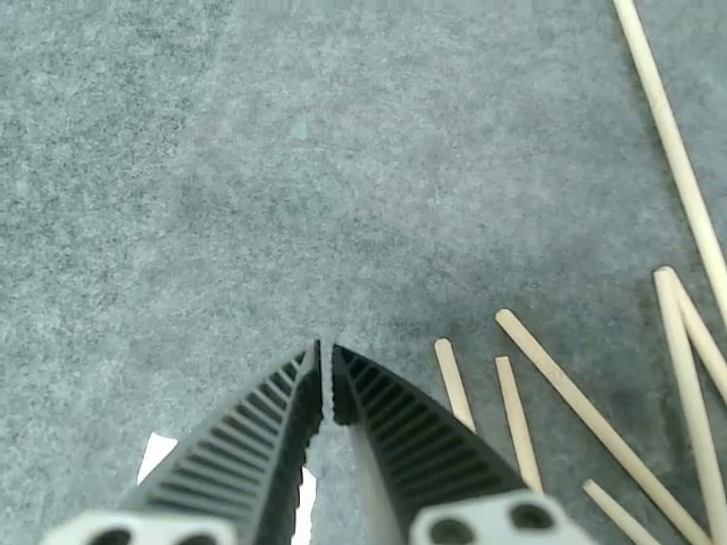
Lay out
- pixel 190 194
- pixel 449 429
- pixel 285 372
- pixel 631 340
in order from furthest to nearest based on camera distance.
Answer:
pixel 190 194 → pixel 631 340 → pixel 285 372 → pixel 449 429

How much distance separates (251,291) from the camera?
192 millimetres

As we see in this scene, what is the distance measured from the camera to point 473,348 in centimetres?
18.3

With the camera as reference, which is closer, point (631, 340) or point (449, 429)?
point (449, 429)

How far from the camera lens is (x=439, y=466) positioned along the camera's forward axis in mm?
88

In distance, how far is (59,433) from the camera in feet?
0.623

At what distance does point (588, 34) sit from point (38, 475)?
26.3 centimetres

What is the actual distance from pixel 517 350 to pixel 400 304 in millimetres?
44

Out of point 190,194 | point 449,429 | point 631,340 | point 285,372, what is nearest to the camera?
point 449,429

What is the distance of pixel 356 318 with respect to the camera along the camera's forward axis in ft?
0.614

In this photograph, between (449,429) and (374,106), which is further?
(374,106)

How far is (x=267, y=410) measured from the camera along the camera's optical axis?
0.104 m

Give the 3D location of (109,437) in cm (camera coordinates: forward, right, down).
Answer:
(18.8, -9.2, 6.0)

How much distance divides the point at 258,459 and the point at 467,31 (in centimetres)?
17.7

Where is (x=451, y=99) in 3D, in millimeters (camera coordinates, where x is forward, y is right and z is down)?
(196, 34, -66)

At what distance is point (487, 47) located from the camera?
0.649 feet

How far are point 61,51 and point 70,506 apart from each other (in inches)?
7.06

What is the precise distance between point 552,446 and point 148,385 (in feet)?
0.478

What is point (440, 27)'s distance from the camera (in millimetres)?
201

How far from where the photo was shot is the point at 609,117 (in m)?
0.190

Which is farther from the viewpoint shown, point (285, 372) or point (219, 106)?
point (219, 106)

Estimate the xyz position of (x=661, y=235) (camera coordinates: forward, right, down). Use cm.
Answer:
(18.3, 10.7, -1.3)

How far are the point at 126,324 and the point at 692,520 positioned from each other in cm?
20.8
